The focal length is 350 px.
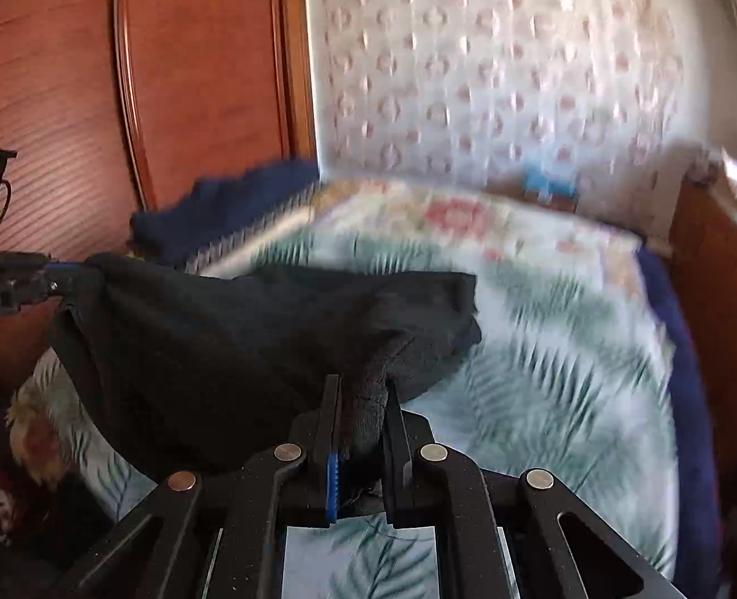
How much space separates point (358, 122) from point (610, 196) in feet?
5.494

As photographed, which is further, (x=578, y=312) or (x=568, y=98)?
(x=568, y=98)

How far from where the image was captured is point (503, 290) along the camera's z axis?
17.42 inches

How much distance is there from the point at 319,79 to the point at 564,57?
1593mm

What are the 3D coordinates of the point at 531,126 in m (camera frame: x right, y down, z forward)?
(0.942, -0.991, 1.703)

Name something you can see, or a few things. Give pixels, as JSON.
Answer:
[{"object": "wooden wardrobe", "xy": [82, 85]}]

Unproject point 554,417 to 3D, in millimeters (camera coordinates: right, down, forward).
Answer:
(171, 108, 279)

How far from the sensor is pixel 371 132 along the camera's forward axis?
7.067 ft

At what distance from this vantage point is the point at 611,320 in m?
0.381

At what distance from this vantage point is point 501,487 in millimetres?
71

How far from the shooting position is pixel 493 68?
160.2 cm

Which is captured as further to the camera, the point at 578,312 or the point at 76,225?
the point at 76,225

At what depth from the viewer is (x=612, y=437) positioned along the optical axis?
0.249 metres

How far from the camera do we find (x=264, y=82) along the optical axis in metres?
1.152

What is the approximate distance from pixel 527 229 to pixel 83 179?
146.8cm

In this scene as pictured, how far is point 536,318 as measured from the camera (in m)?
0.394

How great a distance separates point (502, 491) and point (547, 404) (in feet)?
0.875

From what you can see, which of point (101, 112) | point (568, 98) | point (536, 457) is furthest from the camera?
point (568, 98)
